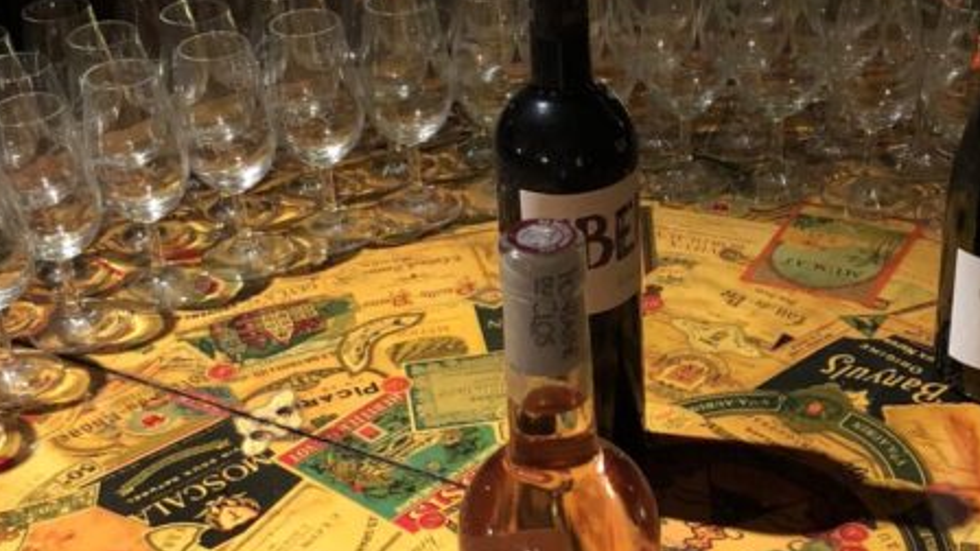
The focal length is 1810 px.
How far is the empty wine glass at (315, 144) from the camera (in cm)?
123.6
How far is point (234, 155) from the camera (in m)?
1.19
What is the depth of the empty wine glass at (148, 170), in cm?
118.1
